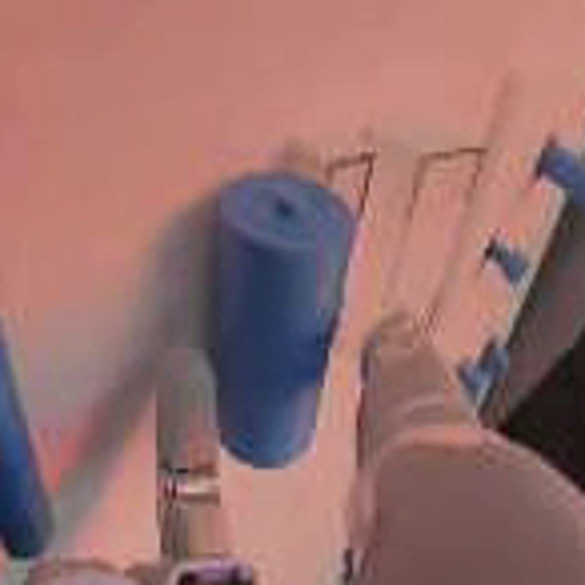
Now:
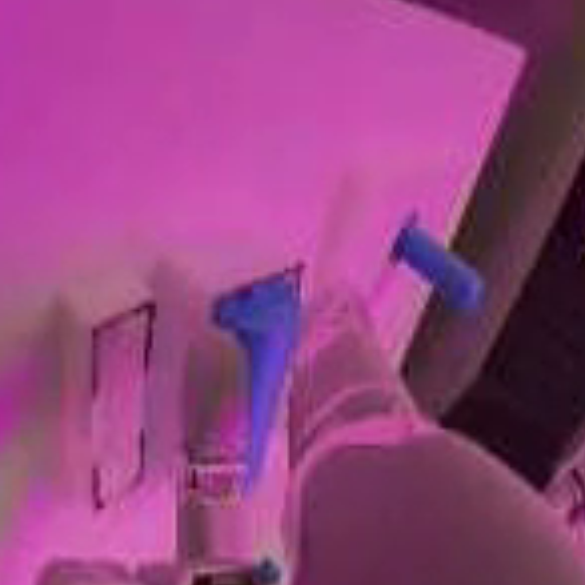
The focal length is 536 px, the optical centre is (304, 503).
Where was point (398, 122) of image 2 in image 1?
[536, 42]
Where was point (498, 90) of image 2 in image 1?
out of view
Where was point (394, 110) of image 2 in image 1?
[533, 30]
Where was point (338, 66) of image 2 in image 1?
out of view
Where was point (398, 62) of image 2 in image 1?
out of view
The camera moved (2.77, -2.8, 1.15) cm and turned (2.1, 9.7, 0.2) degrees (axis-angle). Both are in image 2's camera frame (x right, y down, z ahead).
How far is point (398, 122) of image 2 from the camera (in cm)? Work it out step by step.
In image 1: (536, 42)
Lens distortion: too large to triangulate
Estimated depth: about 19.1 cm
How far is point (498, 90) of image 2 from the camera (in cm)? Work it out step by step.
In image 1: out of view, so can't triangulate
Estimated depth: about 25.1 cm
